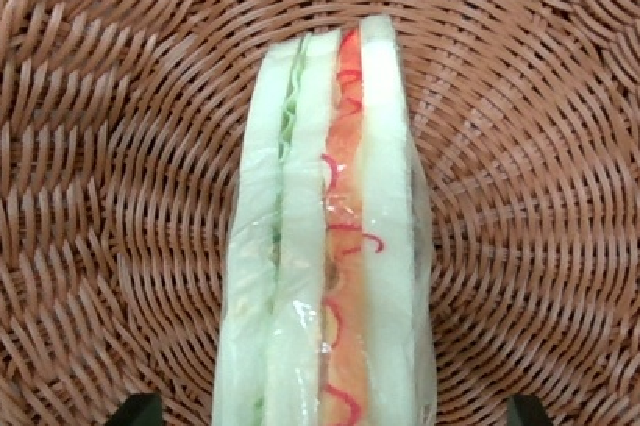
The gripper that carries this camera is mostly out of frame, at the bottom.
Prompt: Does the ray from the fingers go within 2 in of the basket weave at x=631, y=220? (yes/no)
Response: no

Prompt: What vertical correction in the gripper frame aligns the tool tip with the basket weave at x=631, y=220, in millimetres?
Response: up: 37

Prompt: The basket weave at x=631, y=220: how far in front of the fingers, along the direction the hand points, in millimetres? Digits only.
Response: 74

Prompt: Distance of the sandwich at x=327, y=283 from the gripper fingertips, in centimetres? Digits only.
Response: 3.6

